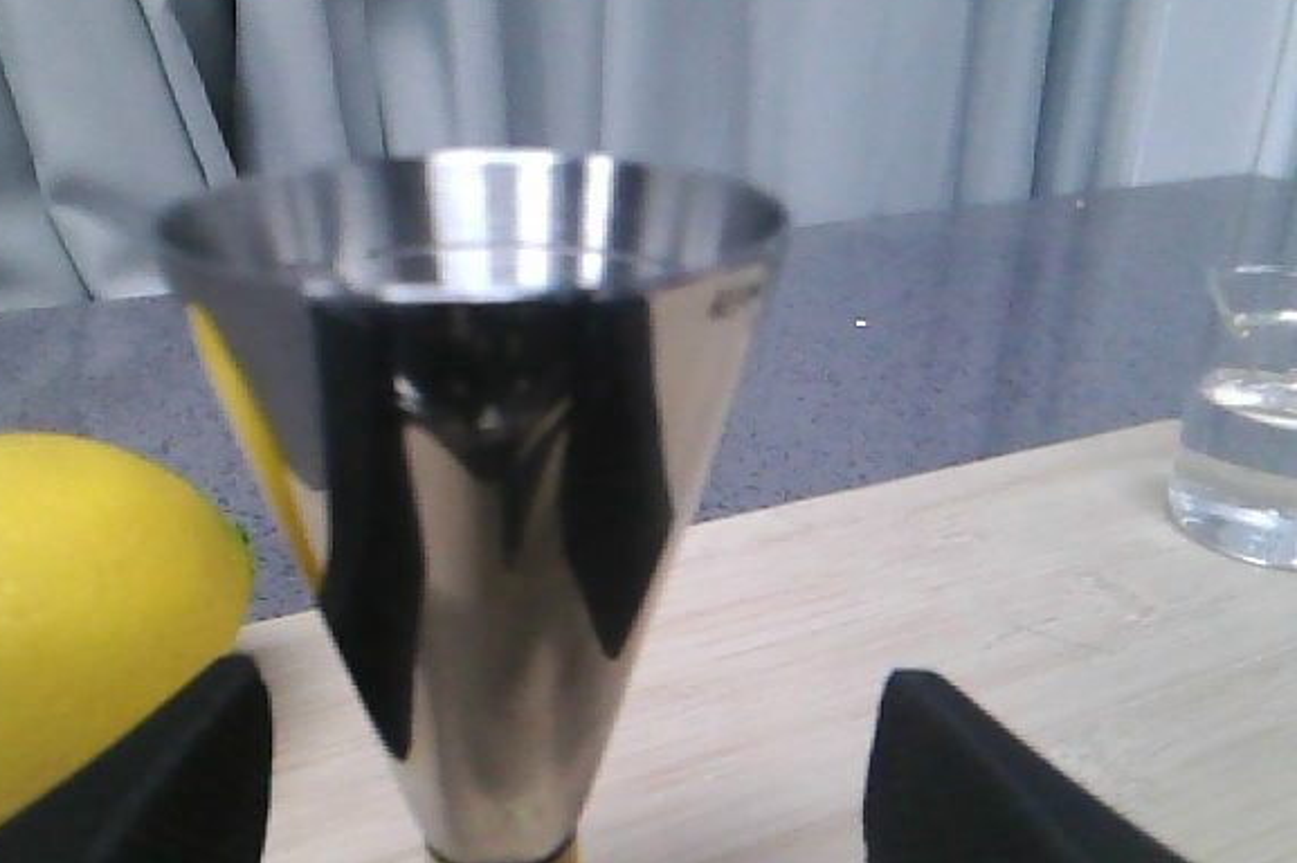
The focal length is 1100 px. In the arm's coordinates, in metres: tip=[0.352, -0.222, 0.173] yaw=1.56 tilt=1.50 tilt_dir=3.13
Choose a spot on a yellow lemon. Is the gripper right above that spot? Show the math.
Yellow lemon: pixel (50, 580)
Spot straight below the gripper: (575, 739)
Offset right in the image ~ -0.072 m
Offset up in the image ~ 0.041 m
Image right, in the arm's axes = (cos(yaw), sin(yaw)) = (cos(1.56), sin(1.56)) = (0.011, 1.000)
Image up, in the arm's axes = (-sin(yaw), cos(yaw)) = (-1.000, 0.011)
Move = offset right * image right + offset up * image up = -0.072 * (0.011, 1.000) + 0.041 * (-1.000, 0.011) = (-0.042, -0.072) m
Target = tip + move = (0.352, -0.222) + (-0.042, -0.072) = (0.310, -0.294) m
Length of the move = sqrt((-0.042)**2 + (-0.072)**2) = 0.083 m
Lined up (within 0.02 m)? 0.083 >= 0.02, so no
